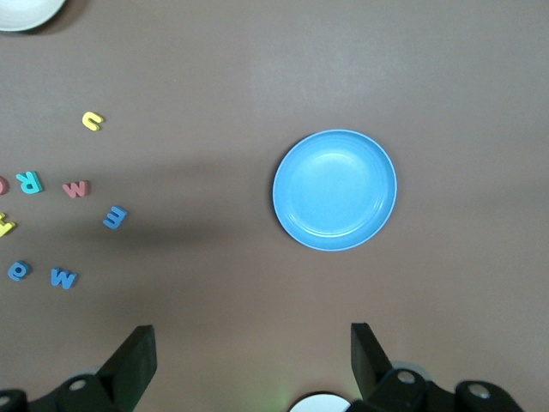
From the camera's view, to reach the letter near (31,184), which way must the blue plate near (334,188) travel horizontally? -> Left
is the blue plate near (334,188) more than 0.28 m across
Answer yes or no. -> No
